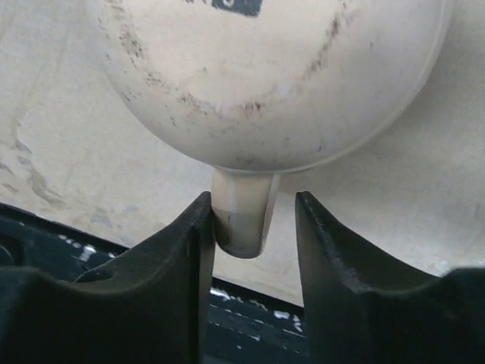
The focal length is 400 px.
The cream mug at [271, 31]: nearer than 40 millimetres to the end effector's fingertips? Nope
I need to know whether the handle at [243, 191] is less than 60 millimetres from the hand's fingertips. Yep
